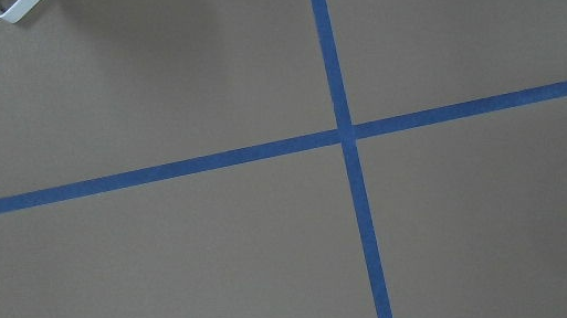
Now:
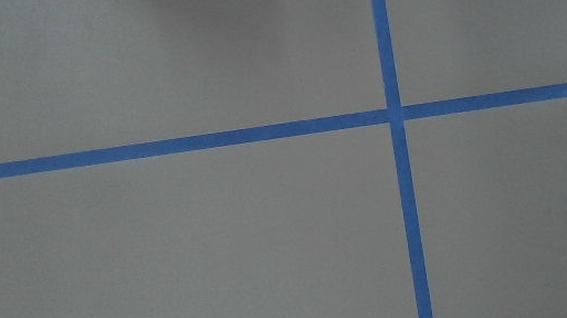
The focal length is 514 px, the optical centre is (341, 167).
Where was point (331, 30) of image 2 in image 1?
[274, 50]
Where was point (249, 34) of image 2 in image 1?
[189, 60]
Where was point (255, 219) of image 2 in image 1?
[208, 251]
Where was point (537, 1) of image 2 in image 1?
[488, 6]
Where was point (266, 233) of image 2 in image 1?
[220, 266]
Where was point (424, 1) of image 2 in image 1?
[370, 14]
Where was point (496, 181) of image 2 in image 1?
[456, 197]
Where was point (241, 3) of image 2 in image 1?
[179, 29]
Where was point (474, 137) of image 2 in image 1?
[430, 152]
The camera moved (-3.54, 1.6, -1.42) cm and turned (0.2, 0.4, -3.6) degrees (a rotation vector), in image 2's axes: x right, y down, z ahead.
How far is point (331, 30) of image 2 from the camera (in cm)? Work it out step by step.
Same point in image 1: (274, 50)
Lens distortion: small
Corrected for the turn = (274, 50) rotated by (-0.2, -0.4, 3.6) degrees = (278, 48)
Disparity in x = 278 - 331 = -53 px
Pixels from centre = 278 - 341 = -63 px
Depth = (focal length × move right - pixels from centre × move ahead) / disparity = (514 × (-3.54) - (-63) × (-1.42)) / (-53) = (-1819.56 - 89.46) / (-53) = -1909.02 / (-53) = 36.0 cm
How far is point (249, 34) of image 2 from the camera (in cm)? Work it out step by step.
Same point in image 1: (189, 60)
Lens distortion: small
Corrected for the turn = (189, 60) rotated by (-0.2, -0.4, 3.6) degrees = (192, 52)
Disparity in x = 192 - 249 = -57 px
Pixels from centre = 192 - 341 = -149 px
Depth = (focal length × move right - pixels from centre × move ahead) / disparity = (514 × (-3.54) - (-149) × (-1.42)) / (-57) = (-1819.56 - 211.58) / (-57) = -2031.14 / (-57) = 35.6 cm
